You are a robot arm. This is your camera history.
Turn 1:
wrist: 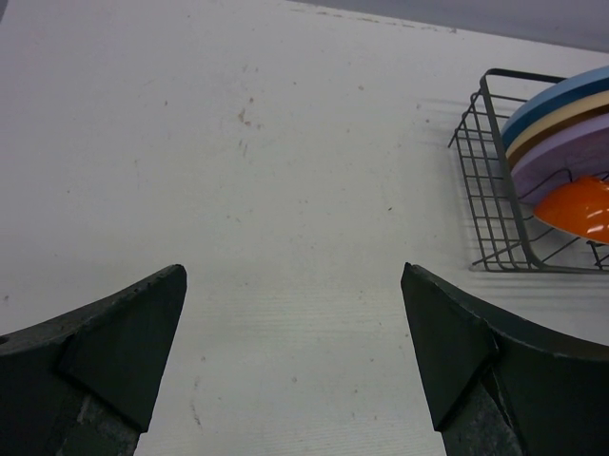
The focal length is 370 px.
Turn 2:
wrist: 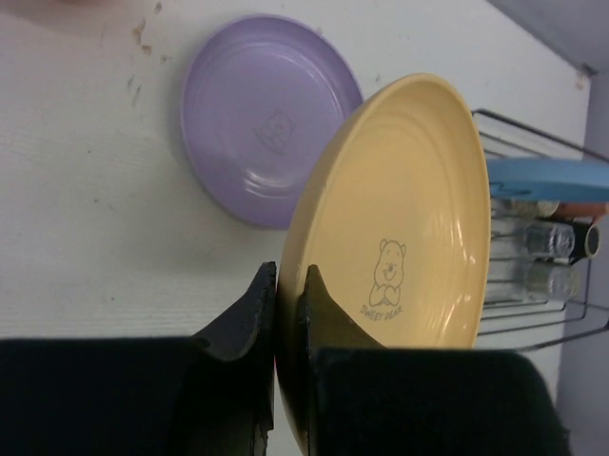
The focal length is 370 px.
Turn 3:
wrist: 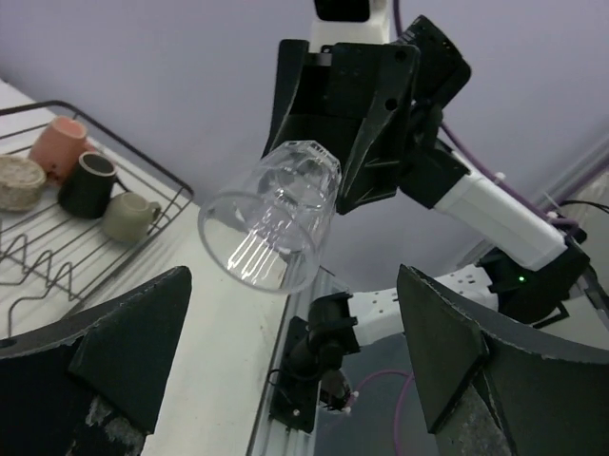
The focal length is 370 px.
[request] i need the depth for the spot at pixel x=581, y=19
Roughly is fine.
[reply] It's 578mm away.
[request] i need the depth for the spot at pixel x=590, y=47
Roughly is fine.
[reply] Somewhere near 594mm.
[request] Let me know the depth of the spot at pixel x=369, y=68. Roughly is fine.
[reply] Looks like 252mm.
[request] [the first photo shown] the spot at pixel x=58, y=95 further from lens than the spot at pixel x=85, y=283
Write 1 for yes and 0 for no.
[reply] 1
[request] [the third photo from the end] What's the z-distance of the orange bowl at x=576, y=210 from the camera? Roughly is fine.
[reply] 412mm.
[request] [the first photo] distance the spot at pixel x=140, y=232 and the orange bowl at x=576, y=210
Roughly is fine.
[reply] 481mm or so.
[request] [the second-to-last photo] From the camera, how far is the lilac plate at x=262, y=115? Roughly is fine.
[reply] Its depth is about 357mm.
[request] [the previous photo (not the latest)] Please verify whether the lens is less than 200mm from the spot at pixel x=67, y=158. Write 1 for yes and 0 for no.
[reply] 0
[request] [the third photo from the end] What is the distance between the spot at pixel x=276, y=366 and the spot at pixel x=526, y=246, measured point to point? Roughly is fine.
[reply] ~281mm
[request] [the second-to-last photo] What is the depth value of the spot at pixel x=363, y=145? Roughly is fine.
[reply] Somewhere near 170mm.
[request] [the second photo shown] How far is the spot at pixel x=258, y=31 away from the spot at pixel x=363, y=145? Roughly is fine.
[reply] It comes to 236mm.
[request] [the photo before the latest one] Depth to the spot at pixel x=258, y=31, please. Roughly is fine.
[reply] Somewhere near 341mm.
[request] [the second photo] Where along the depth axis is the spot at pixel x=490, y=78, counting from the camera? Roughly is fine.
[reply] Its depth is about 553mm.
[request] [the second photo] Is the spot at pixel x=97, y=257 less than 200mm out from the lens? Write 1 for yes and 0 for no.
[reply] 0
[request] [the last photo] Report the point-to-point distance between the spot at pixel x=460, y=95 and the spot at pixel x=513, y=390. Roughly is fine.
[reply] Around 673mm, point to point.
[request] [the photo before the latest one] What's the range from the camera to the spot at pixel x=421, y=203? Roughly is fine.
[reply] It's 213mm away.
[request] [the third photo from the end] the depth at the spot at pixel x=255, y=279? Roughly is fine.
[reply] 401mm.
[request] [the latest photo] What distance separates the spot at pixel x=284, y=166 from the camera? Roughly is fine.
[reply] 174mm or so.
